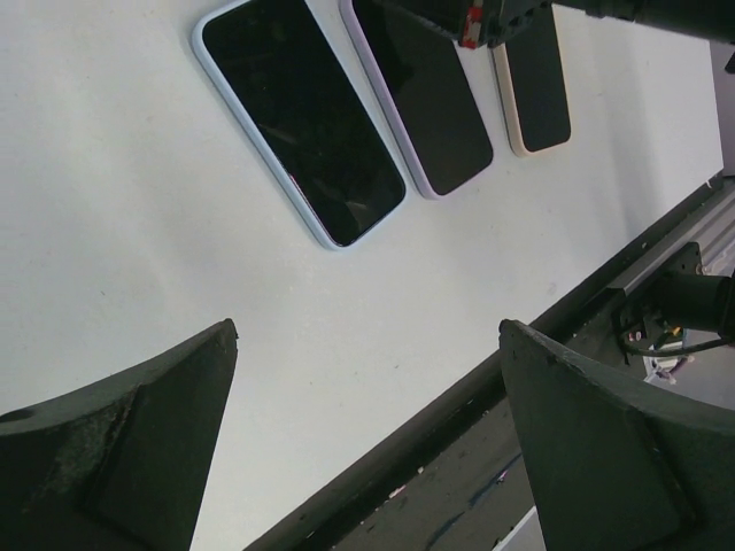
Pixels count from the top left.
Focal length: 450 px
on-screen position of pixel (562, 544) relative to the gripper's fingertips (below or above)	Below
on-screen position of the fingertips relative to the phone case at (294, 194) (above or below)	Below
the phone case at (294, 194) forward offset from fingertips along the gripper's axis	12.9 cm
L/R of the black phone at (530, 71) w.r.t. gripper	Right
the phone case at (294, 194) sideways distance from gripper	Left: 4.4 cm
